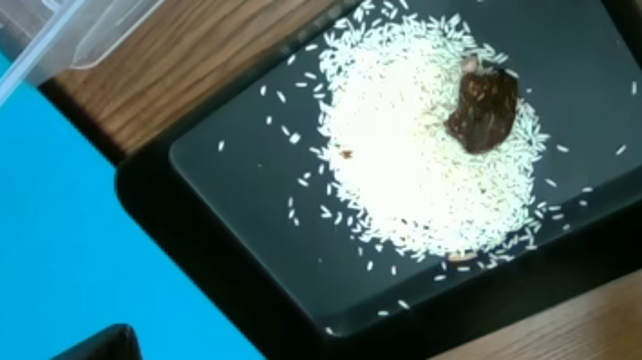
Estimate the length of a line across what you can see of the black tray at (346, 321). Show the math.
Real size ≈ 19.4 cm
Opposite edges: (327, 11), (503, 324)
Size in pixels = √((503 − 327)² + (324 − 11)²) = 359 px
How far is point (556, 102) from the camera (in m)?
0.294
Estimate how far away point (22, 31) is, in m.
0.317
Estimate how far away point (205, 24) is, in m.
0.310
